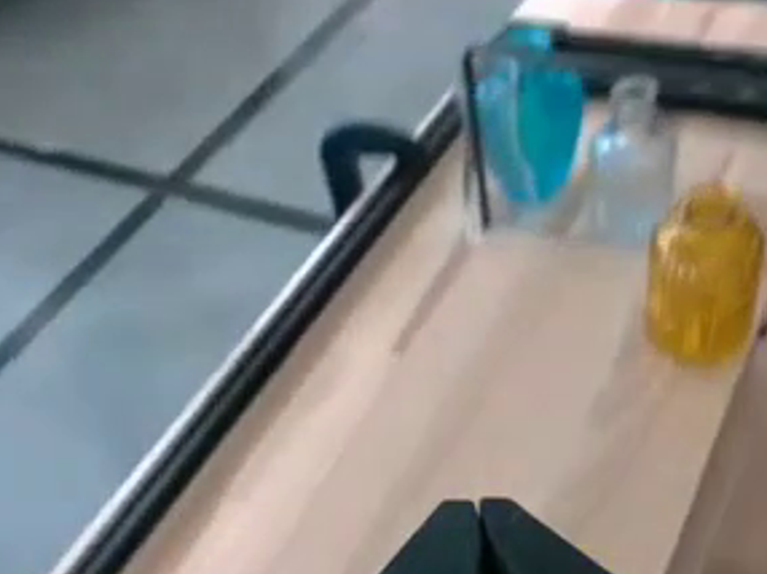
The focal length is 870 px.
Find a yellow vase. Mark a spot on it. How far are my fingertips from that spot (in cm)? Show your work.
Where the fingertips would meet: at (485, 542), depth ≈ 11.0 cm
Yellow vase: at (706, 245), depth ≈ 45.5 cm
Ahead = object depth − fingertip depth = 45.5 − 11.0 = 34.5 cm
Right of the fingertips ≈ 14.8 cm
Down from the fingertips ≈ -9.5 cm
Straight-line distance = √(ahead² + right² + down²) = √(34.5² + 14.8² + (-9.5)²) = 38.7 cm
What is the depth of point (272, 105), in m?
2.550
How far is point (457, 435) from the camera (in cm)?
51.4
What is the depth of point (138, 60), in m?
2.890
